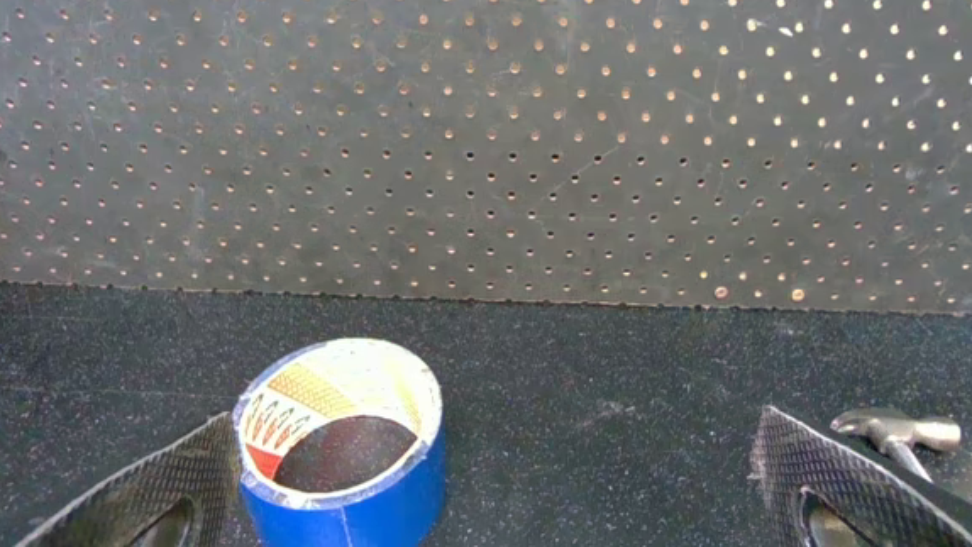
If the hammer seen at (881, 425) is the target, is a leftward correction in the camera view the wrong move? yes
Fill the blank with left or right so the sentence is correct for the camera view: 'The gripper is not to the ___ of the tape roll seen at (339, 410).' left
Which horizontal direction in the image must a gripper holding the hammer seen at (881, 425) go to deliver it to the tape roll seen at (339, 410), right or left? left
